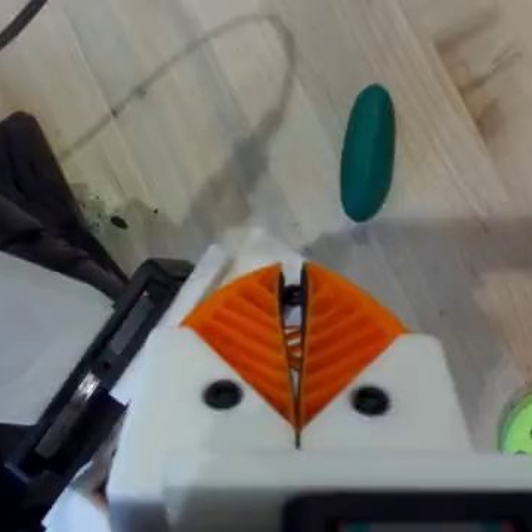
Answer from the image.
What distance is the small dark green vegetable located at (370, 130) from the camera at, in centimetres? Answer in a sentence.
The distance from the camera to the small dark green vegetable located at (370, 130) is 34.9 centimetres.
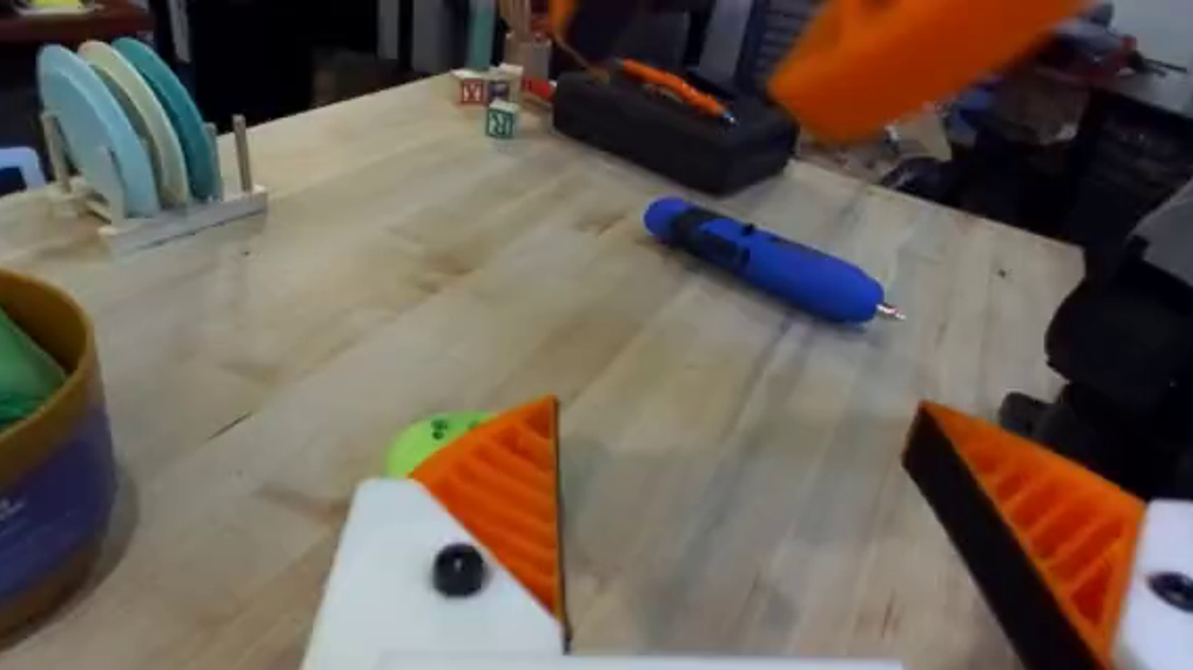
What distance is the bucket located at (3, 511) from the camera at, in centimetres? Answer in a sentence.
The distance from the camera to the bucket located at (3, 511) is 25.5 centimetres.
